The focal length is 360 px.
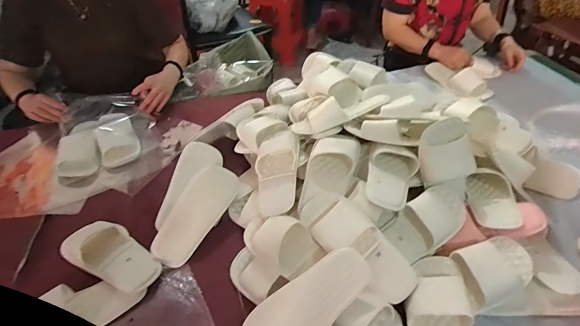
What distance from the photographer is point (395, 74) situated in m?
1.215

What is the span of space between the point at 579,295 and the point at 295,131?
24.02 inches

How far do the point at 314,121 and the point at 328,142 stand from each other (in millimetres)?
65

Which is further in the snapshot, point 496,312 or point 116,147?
point 116,147

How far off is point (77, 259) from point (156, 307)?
0.688 feet

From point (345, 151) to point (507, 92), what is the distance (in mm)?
666

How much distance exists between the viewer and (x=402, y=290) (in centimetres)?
62.4

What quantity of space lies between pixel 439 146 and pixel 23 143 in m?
1.026

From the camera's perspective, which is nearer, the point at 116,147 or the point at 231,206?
the point at 231,206

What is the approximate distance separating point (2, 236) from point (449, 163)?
0.901 meters

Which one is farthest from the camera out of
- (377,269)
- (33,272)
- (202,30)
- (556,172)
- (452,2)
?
(202,30)

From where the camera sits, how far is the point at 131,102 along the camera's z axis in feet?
3.440

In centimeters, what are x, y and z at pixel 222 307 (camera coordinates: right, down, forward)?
(-12.6, 27.1, 69.2)

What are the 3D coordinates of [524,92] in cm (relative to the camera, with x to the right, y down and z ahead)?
(71.7, -21.7, 109.5)

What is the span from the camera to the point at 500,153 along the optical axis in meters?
0.733

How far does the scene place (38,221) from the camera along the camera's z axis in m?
0.775

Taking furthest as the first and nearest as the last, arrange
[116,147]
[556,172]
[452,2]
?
1. [452,2]
2. [116,147]
3. [556,172]

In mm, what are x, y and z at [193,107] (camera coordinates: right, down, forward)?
(-300, -174, 1131)

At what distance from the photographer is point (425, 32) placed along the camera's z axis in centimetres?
127.6

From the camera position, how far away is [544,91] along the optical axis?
1092 mm

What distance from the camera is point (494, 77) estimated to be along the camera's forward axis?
114.4cm

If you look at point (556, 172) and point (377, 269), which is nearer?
point (377, 269)

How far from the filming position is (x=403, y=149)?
0.752 metres
